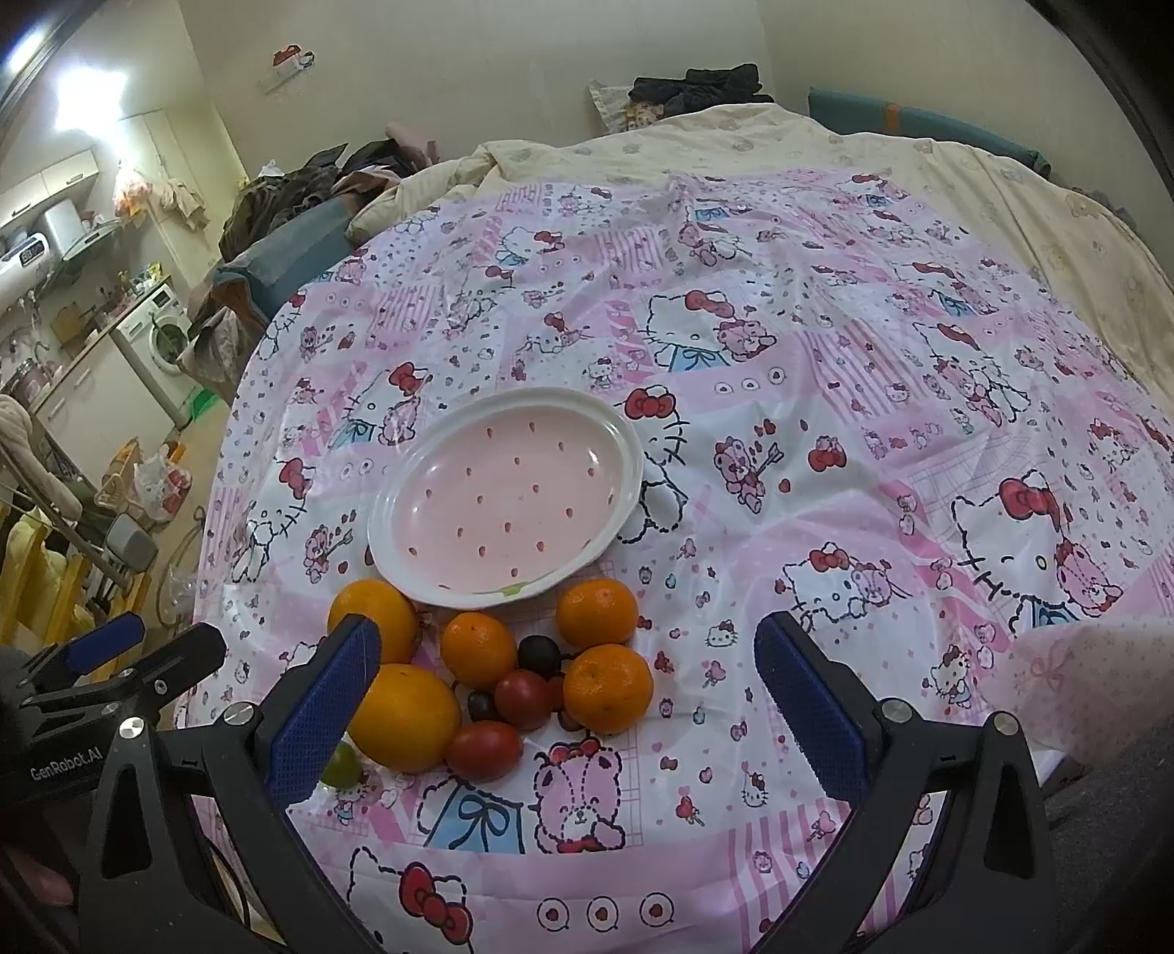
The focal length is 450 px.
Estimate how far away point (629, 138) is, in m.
1.019
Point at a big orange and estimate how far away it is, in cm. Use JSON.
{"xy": [609, 680], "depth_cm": 19.5}
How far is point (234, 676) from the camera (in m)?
0.247
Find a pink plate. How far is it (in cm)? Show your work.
Location: (523, 485)
Opposite edges: (382, 573), (627, 421)
Size in the image = √((627 - 382)² + (573 - 421)²) = 288 px
Physical size ≈ 19.7 cm
Distance = focal length × physical size / size in the image = 450 × 19.7 / 288 = 30.8 cm
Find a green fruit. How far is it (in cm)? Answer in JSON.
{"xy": [344, 770], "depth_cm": 19.4}
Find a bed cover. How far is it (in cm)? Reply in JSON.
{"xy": [894, 442], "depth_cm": 25.4}
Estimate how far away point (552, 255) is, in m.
0.552
